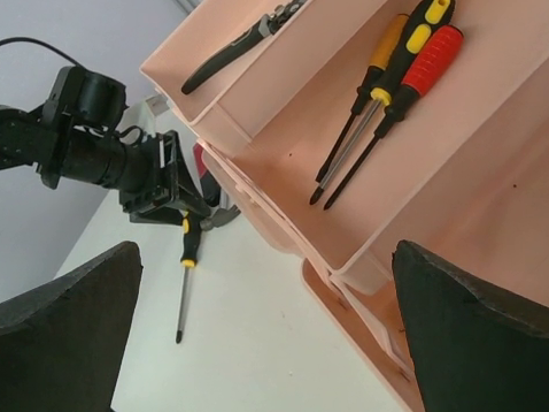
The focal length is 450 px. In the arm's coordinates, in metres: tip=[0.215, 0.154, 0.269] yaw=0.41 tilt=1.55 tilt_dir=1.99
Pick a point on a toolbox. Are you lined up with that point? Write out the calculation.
Toolbox: at (457, 177)
Where the gripper would land if lowered straight down: (476, 404)
Offset right in the picture: about 0.052 m (measured parallel to the ground, though from here the point appears left of the landing spot)
Offset up in the picture: about 0.091 m
Picture right, in the arm's axes = (cos(yaw), sin(yaw)) = (cos(0.41), sin(0.41)) = (0.917, 0.399)
Picture up, in the arm's axes = (-sin(yaw), cos(yaw)) = (-0.399, 0.917)
Move = offset right * picture right + offset up * picture up = 0.052 * (0.917, 0.399) + 0.091 * (-0.399, 0.917) = (0.011, 0.104) m
Target = tip + move = (0.215, 0.154) + (0.011, 0.104) = (0.226, 0.258) m
Distance to move = sqrt(0.011^2 + 0.104^2) = 0.105 m
Lined up (within 0.02 m)? 0.105 >= 0.02, so no
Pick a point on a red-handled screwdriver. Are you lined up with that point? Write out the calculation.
Red-handled screwdriver: at (442, 47)
Where the gripper would land if lowered straight down: (476, 404)
Offset right in the picture: about 0.071 m (measured parallel to the ground, though from here the point appears left of the landing spot)
Offset up in the picture: about 0.212 m
Picture right, in the arm's axes = (cos(yaw), sin(yaw)) = (cos(0.41), sin(0.41)) = (0.917, 0.399)
Picture up, in the arm's axes = (-sin(yaw), cos(yaw)) = (-0.399, 0.917)
Move = offset right * picture right + offset up * picture up = 0.071 * (0.917, 0.399) + 0.212 * (-0.399, 0.917) = (-0.019, 0.223) m
Target = tip + move = (0.215, 0.154) + (-0.019, 0.223) = (0.196, 0.377) m
Distance to move = sqrt((-0.019)^2 + 0.223^2) = 0.224 m
Lined up (within 0.02 m)? 0.224 >= 0.02, so no
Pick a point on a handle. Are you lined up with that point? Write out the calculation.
Handle: at (432, 14)
Where the gripper would land if lowered straight down: (476, 404)
Offset right in the picture: about 0.073 m (measured parallel to the ground, though from here the point appears left of the landing spot)
Offset up in the picture: about 0.243 m
Picture right, in the arm's axes = (cos(yaw), sin(yaw)) = (cos(0.41), sin(0.41)) = (0.917, 0.399)
Picture up, in the arm's axes = (-sin(yaw), cos(yaw)) = (-0.399, 0.917)
Move = offset right * picture right + offset up * picture up = 0.073 * (0.917, 0.399) + 0.243 * (-0.399, 0.917) = (-0.030, 0.252) m
Target = tip + move = (0.215, 0.154) + (-0.030, 0.252) = (0.185, 0.406) m
Distance to move = sqrt((-0.030)^2 + 0.252^2) = 0.254 m
Lined up (within 0.02 m)? 0.254 >= 0.02, so no
